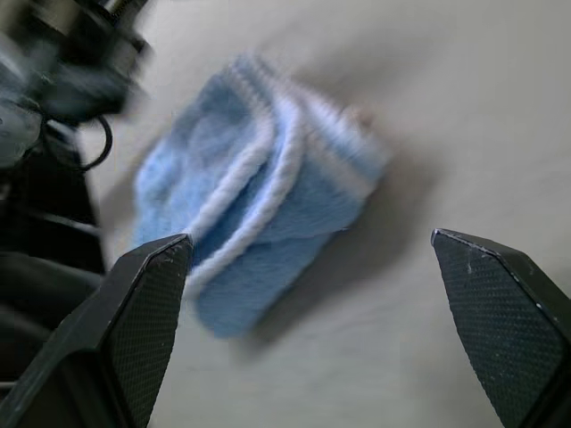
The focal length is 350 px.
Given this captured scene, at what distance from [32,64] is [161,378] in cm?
18.8

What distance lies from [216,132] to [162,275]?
13.5cm

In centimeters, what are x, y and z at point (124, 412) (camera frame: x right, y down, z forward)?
(-2.7, 3.5, 6.1)

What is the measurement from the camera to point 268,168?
15.0cm

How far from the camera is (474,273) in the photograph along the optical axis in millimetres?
81

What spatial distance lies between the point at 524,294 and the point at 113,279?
0.077 m

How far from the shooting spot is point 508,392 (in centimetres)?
6.9

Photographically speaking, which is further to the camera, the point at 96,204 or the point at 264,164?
the point at 96,204

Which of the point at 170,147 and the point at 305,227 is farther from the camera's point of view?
the point at 170,147

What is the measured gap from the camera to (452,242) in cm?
9.1

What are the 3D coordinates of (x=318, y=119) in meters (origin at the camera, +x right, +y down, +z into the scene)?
(0.017, -0.043, 0.160)

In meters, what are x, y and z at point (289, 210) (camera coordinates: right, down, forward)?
(0.004, -0.001, 0.146)

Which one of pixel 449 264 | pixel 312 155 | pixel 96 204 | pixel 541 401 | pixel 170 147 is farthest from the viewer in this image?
pixel 96 204

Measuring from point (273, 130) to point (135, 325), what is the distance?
0.113 metres

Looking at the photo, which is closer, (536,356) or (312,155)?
(536,356)

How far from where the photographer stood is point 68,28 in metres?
0.175

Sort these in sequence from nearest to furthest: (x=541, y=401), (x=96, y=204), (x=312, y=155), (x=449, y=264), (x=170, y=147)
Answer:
(x=541, y=401) < (x=449, y=264) < (x=312, y=155) < (x=170, y=147) < (x=96, y=204)

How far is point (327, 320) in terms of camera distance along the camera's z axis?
15.1 cm

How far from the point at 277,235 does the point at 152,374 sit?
0.083 m

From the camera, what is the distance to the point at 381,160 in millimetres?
149

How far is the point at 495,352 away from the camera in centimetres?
7.3

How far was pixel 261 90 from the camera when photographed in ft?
0.590
